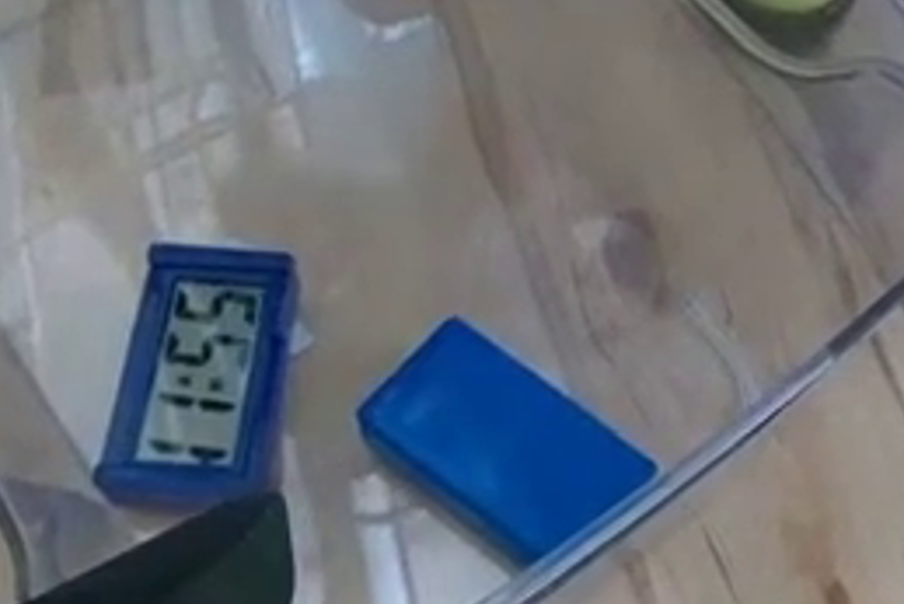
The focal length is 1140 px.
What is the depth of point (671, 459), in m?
0.278
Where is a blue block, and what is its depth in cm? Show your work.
Pixel: (469, 420)
Edge pixels: (398, 369), (595, 519)
Apparent size = √((595 - 398)² + (519 - 369)²) = 248 px
Real size ≈ 5.7 cm
Depth = focal length · real size / apparent size = 1140 · 5.7 / 248 = 26.2 cm
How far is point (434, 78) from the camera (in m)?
0.327
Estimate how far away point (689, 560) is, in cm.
26.7
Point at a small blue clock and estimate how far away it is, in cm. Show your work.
Pixel: (190, 455)
Edge pixels: (123, 368), (282, 389)
Apparent size = √((282 - 123)² + (389 - 368)²) = 160 px
Real size ≈ 3.6 cm
Depth = focal length · real size / apparent size = 1140 · 3.6 / 160 = 25.6 cm
